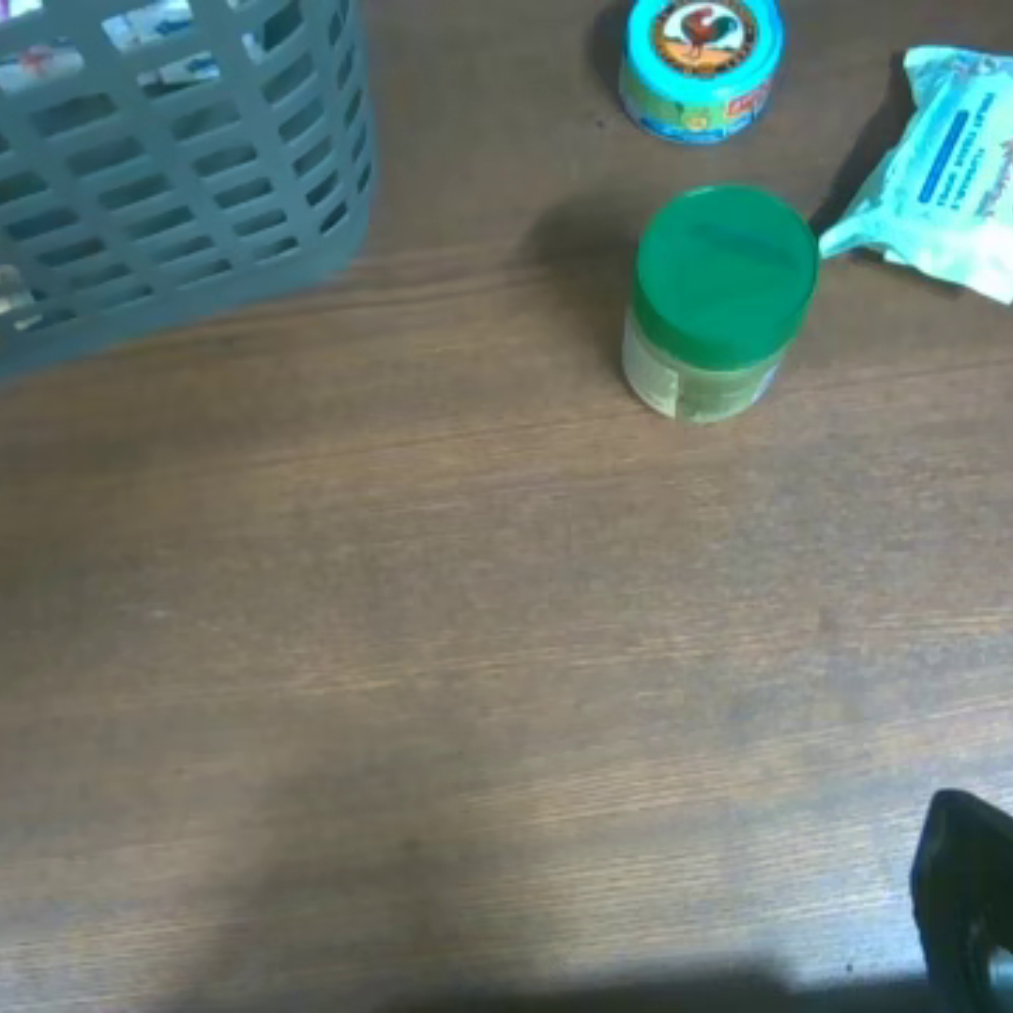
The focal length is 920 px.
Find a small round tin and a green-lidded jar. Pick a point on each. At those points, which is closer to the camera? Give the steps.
Small round tin: at (704, 43), depth ≈ 42.5 cm
Green-lidded jar: at (730, 263), depth ≈ 33.6 cm
Depths: 33.6 < 42.5
Closer: green-lidded jar
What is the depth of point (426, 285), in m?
0.443
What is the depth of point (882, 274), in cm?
41.8
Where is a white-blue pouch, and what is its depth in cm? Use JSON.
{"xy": [1000, 102], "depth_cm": 39.7}
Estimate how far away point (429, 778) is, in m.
0.379
